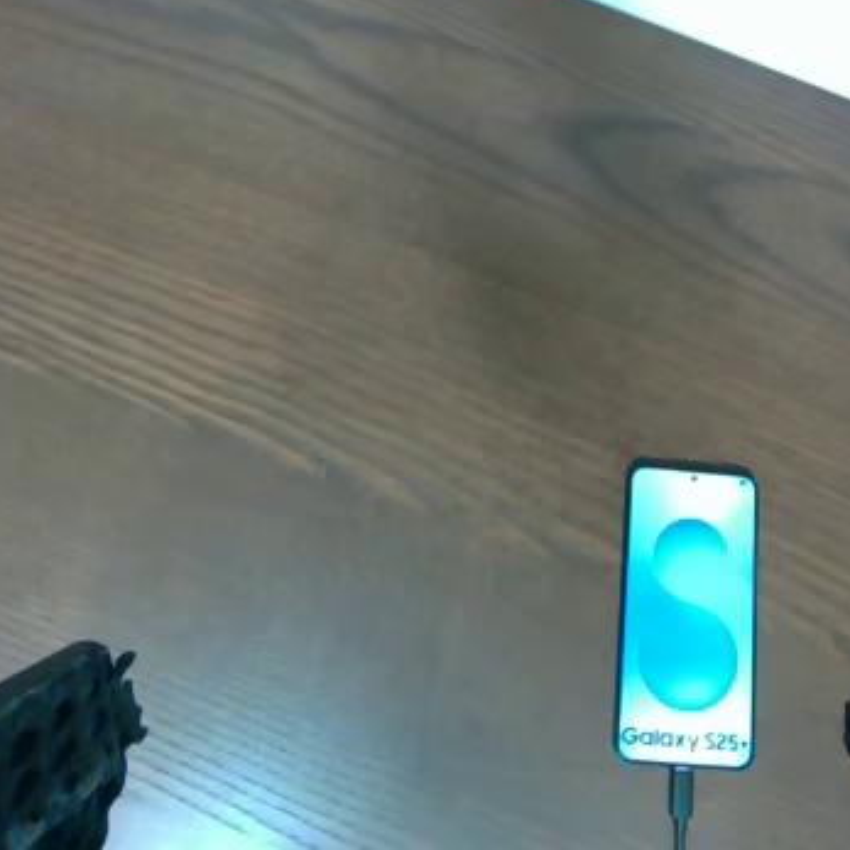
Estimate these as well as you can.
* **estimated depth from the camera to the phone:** 44.6 cm
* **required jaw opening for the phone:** 7.5 cm
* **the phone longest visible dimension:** 16.1 cm
